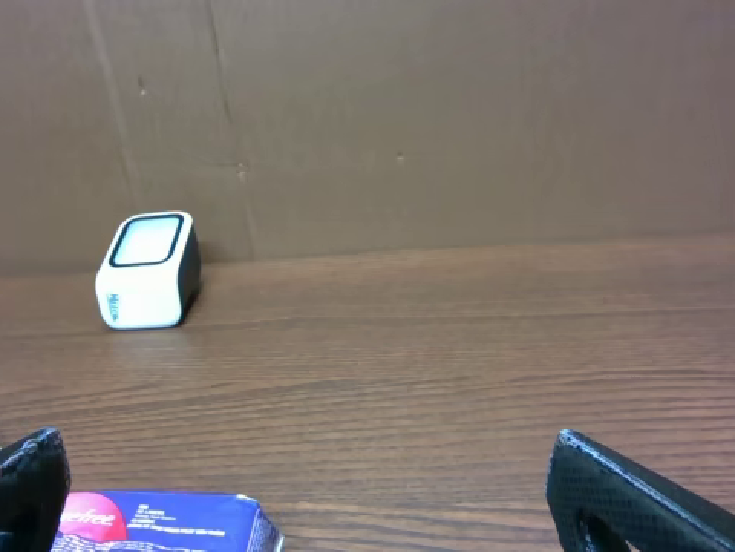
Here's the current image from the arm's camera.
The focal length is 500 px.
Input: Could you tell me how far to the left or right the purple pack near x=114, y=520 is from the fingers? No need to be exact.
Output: 9 centimeters to the left to line up with the purple pack near x=114, y=520.
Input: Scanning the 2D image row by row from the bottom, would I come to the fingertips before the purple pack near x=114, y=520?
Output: No.
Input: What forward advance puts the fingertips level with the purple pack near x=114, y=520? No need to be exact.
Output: 9 centimeters.
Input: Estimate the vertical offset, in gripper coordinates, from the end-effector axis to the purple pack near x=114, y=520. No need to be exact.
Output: The TCP, moving up or down in the tool frame to center on the purple pack near x=114, y=520, needs to go 13 centimeters down.
